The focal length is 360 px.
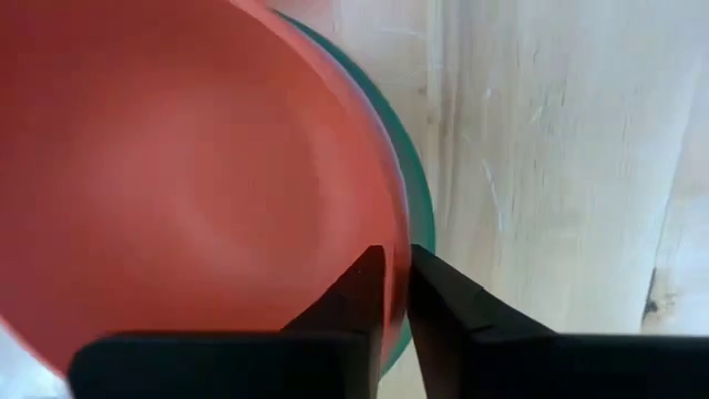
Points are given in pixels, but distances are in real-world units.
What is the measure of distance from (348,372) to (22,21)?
143 millimetres

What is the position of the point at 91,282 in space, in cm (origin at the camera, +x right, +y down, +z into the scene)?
(-10.2, 3.0, 13.6)

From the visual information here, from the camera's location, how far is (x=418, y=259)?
0.09 metres

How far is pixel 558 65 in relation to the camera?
0.585 ft

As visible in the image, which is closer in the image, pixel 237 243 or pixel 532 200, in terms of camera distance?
pixel 237 243

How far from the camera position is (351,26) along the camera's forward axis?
0.18m

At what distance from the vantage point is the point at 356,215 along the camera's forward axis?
129 millimetres

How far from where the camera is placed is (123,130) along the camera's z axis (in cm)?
13.3

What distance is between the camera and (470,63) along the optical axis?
183mm

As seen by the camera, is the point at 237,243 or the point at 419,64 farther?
the point at 419,64

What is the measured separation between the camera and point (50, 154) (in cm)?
12.8

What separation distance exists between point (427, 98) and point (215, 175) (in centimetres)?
11.4

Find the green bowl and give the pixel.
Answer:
[419, 205]

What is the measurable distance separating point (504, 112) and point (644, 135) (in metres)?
0.07

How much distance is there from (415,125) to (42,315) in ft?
0.59

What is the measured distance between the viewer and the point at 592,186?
0.643 ft

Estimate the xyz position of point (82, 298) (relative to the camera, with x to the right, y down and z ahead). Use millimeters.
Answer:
(-104, 36, 134)

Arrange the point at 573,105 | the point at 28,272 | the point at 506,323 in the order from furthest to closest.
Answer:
the point at 573,105 → the point at 28,272 → the point at 506,323
